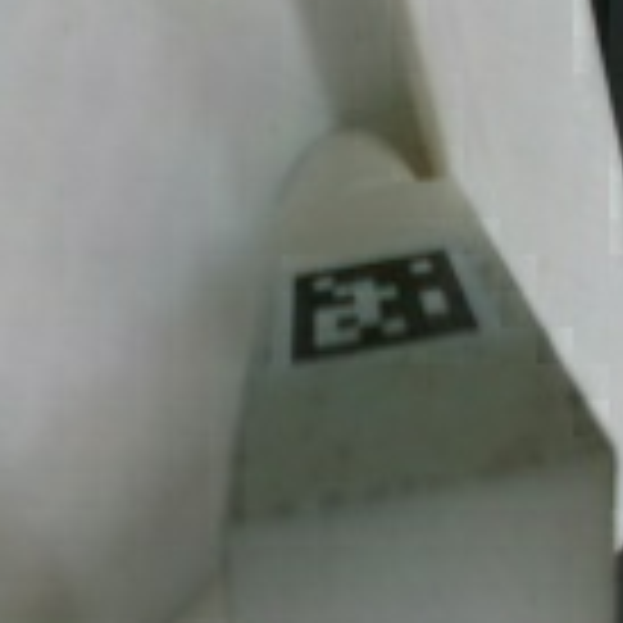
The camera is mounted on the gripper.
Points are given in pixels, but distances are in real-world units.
As the crow flies, the spot at pixel (511, 47) to the spot at pixel (134, 602) is 10 centimetres.
The spot at pixel (211, 206) and the spot at pixel (15, 447) sit about 5 centimetres from each other.
The 3D distance between the spot at pixel (197, 420) and the spot at pixel (125, 147) comes to 3 centimetres.
By my estimate, the spot at pixel (293, 156) is 14 centimetres from the camera.
Of the spot at pixel (511, 47) and the spot at pixel (15, 447), the shallower in depth is the spot at pixel (511, 47).
By my estimate, the spot at pixel (211, 206) is 14 centimetres from the camera.
